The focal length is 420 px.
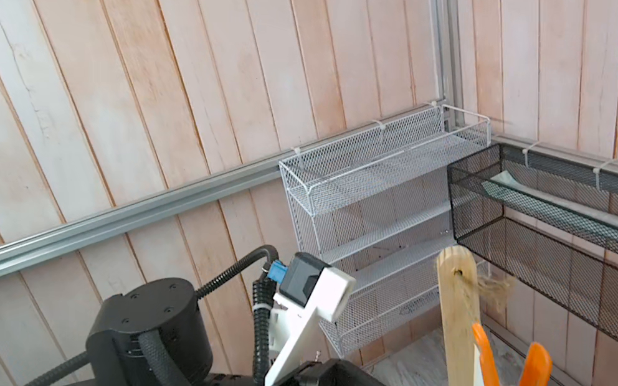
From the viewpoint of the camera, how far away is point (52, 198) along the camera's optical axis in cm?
57.8

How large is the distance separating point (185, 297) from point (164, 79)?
38.0 centimetres

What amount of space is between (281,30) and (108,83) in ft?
0.801

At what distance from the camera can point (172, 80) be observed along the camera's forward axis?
592mm

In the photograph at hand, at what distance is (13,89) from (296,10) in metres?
0.373

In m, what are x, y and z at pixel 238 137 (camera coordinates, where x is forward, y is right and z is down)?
(0.641, -0.104, -0.078)

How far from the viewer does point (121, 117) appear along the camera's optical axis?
0.583m

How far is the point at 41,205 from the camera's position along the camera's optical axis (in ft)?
1.889

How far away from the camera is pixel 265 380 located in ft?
0.931

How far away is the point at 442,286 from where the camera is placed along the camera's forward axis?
0.975 ft

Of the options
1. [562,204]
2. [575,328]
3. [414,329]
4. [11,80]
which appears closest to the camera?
[562,204]

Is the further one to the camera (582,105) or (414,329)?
(414,329)

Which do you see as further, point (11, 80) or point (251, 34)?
point (251, 34)

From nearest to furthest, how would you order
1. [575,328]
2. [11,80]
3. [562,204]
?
[562,204] → [11,80] → [575,328]

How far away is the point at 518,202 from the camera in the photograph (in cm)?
51.8

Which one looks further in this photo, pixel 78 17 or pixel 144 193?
pixel 144 193

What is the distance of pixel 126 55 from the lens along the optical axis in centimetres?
56.6

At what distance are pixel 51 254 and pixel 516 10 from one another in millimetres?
720

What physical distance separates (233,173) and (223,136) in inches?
2.09

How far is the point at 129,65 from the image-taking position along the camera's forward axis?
0.570 m

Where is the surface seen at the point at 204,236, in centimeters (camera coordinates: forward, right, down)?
(65.9, -15.7, 6.3)

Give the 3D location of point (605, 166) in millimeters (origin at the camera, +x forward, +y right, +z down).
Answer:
(504, 382, -32)

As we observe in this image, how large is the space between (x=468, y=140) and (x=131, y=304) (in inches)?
21.31
